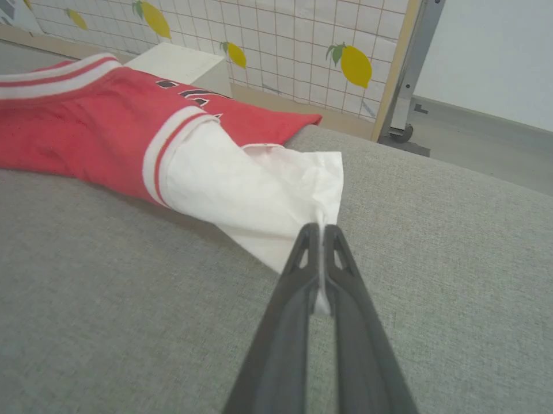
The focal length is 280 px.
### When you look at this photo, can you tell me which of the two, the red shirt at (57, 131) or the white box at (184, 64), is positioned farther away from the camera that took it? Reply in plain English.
The white box sits farther back.

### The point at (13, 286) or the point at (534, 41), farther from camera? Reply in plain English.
The farther one is the point at (534, 41).

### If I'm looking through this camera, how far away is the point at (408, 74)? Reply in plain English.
I'd estimate 73.6 centimetres.

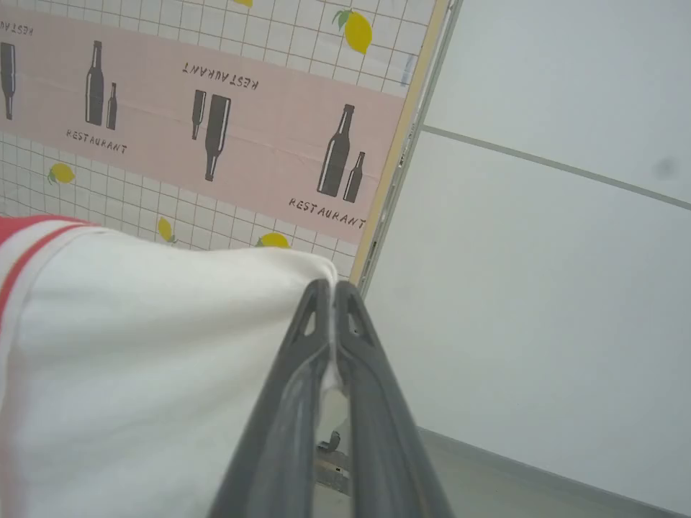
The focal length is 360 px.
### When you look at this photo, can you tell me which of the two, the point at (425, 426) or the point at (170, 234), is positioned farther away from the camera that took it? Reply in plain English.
The point at (425, 426) sits farther back.

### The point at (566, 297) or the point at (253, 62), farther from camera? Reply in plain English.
The farther one is the point at (566, 297).

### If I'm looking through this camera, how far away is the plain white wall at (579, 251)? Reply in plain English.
I'd estimate 89.1 centimetres.

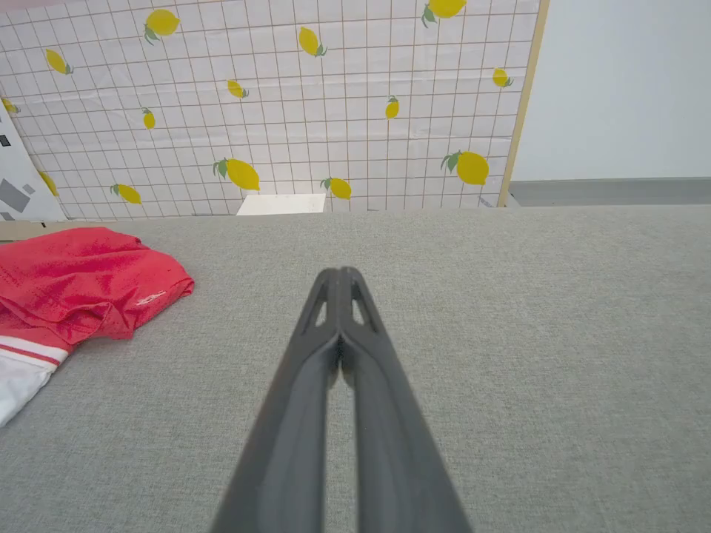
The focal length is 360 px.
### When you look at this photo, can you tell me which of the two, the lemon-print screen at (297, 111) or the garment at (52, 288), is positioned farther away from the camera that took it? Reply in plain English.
The lemon-print screen sits farther back.

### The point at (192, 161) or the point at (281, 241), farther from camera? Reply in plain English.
The farther one is the point at (192, 161).

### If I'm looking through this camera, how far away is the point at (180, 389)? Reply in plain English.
I'd estimate 24.2 centimetres.

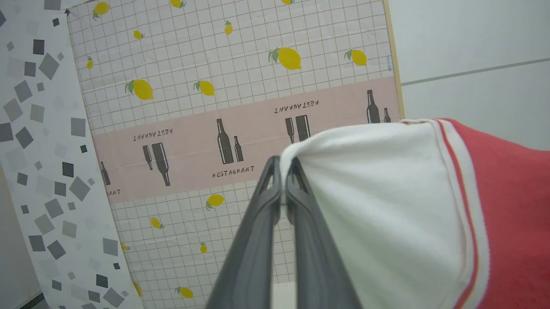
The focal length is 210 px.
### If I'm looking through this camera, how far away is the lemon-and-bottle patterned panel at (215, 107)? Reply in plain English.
I'd estimate 79.6 centimetres.

